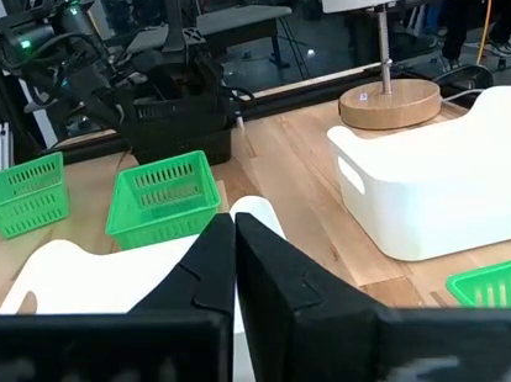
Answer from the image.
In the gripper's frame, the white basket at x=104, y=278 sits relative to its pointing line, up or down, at 17.5 cm down.
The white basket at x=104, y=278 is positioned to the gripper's left.
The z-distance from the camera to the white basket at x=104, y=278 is 36.6 cm.
